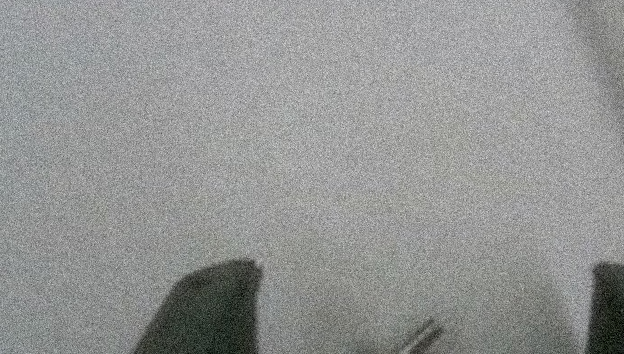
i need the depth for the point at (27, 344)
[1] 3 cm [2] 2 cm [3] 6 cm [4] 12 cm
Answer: 4
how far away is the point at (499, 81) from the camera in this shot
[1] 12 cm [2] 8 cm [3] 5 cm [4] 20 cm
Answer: 1
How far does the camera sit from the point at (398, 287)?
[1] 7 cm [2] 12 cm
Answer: 2
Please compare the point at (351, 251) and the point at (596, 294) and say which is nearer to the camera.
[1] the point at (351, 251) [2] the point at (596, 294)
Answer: 2
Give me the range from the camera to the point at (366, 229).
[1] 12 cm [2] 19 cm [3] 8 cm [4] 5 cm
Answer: 1
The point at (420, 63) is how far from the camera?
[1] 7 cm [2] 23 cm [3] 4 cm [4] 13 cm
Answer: 4
